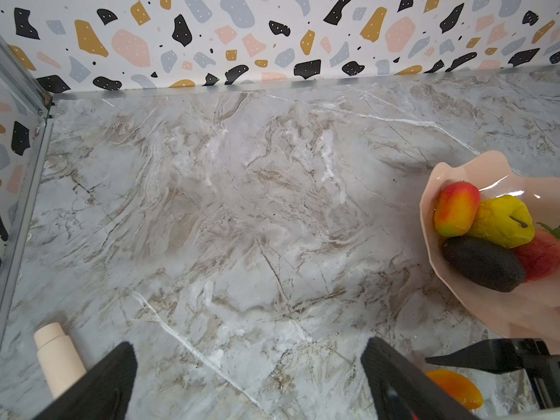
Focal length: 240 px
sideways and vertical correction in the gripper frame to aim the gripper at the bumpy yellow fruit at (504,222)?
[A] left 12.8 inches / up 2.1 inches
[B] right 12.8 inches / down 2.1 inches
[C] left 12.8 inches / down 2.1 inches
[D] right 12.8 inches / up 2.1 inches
B
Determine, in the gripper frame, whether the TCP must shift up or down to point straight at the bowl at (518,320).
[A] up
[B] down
B
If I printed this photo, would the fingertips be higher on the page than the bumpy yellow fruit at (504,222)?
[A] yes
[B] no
B
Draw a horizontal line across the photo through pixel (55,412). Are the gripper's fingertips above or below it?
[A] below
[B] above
B
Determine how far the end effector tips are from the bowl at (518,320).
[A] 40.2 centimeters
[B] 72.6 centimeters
A
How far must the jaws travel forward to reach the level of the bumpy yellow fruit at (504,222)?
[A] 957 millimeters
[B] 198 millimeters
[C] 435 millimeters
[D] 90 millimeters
B
